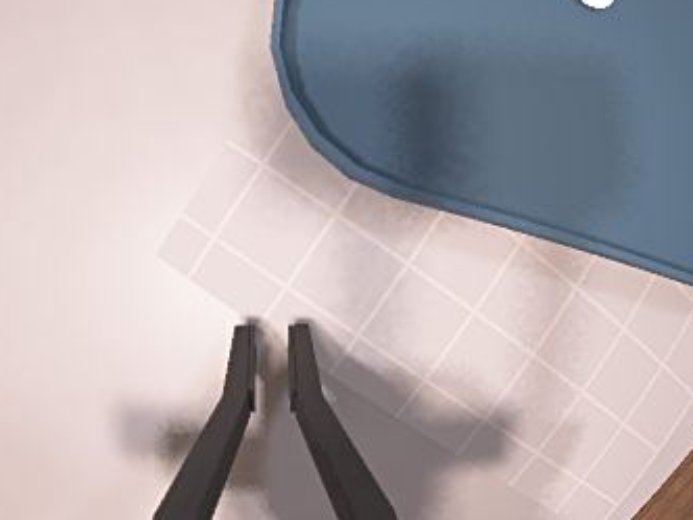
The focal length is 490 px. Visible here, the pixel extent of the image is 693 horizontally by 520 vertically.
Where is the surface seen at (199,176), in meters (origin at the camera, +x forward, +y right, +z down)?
(0.145, -0.045, -0.026)

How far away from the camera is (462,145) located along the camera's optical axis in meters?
0.145

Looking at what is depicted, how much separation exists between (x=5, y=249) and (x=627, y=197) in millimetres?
216

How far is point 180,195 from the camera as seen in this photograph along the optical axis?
145 millimetres

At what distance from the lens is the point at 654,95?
5.79 inches

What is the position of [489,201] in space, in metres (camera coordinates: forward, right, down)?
(0.147, 0.044, -0.018)

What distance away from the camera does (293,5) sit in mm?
138

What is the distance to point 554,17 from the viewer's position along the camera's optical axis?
14.3 cm

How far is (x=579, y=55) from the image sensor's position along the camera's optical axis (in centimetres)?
14.4

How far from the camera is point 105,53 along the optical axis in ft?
0.455

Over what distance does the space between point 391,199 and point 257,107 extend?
49mm

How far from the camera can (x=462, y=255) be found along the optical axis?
151 mm
